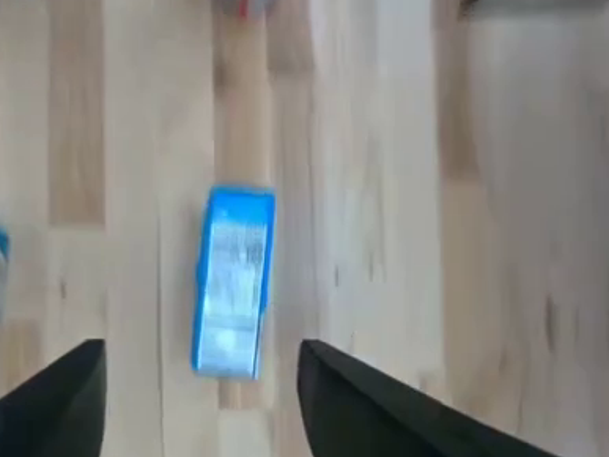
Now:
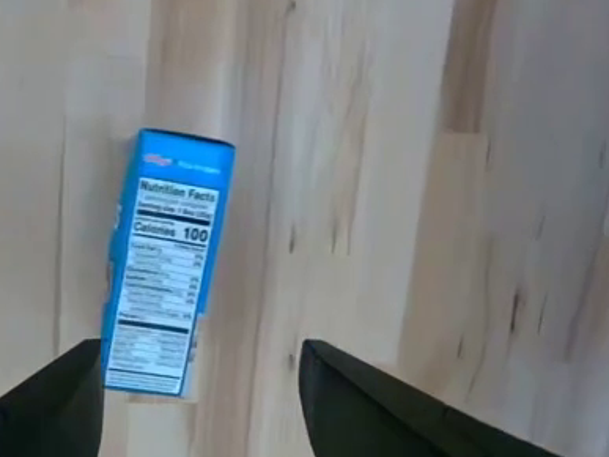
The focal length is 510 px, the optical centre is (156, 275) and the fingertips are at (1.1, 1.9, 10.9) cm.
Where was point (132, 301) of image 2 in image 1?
[213, 308]
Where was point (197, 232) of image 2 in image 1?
[254, 256]
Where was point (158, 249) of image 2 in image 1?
[228, 271]
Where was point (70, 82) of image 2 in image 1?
[161, 175]
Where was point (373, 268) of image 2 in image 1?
[408, 292]
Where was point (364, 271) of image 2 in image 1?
[400, 295]
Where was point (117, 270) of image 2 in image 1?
[201, 289]
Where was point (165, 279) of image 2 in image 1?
[235, 292]
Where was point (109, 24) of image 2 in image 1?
[185, 134]
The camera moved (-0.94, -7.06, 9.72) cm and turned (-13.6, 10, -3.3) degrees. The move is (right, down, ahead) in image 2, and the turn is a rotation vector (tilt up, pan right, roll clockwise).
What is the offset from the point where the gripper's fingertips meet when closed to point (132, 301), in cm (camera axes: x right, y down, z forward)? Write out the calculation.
In image 1: (213, 308)
Lens distortion: small
Without the rotation = (213, 308) rotated by (13.6, -10, 3.3) degrees = (125, 187)
Disparity in y = 187 - 301 = -114 px
Pixels from centre = 187 - 275 = -88 px
Depth = (focal length * move down - pixels from centre * move ahead) / disparity = (510 * (-7.06) - (-88) * 9.72) / (-114) = (-3600.6 - (-855.36)) / (-114) = -2745.24 / (-114) = 24.1 cm
Right of the camera = (x - centre x) * depth / focal length = (132 - 156) * 24.1 / 510 = -1.1 cm
Down from the camera = (y - centre y) * depth / focal length = (301 - 275) * 24.1 / 510 = 1.2 cm
Offset = (right, down, depth) - fingertips = (-1.1, 1.2, 24.1) - (1.1, 1.9, 10.9) = (-2.2, -0.7, 13.2) cm
If I closed now, would that point be between the fingertips? no
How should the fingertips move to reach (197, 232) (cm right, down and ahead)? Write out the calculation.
In image 1: (254, 256)
Lens distortion: small
Without the rotation = (254, 256) rotated by (13.6, -10, 3.3) degrees = (170, 136)
Disparity in y = 136 - 232 = -96 px
Pixels from centre = 136 - 275 = -139 px
Depth = (focal length * move down - pixels from centre * move ahead) / disparity = (510 * (-7.06) - (-139) * 9.72) / (-96) = (-3600.6 - (-1351.08)) / (-96) = -2249.52 / (-96) = 23.4 cm
Right of the camera = (x - centre x) * depth / focal length = (197 - 156) * 23.4 / 510 = 1.9 cm
Down from the camera = (y - centre y) * depth / focal length = (232 - 275) * 23.4 / 510 = -2.0 cm
Offset = (right, down, depth) - fingertips = (1.9, -2.0, 23.4) - (1.1, 1.9, 10.9) = (0.8, -3.9, 12.5) cm
If I closed now, would that point be between the fingertips? no
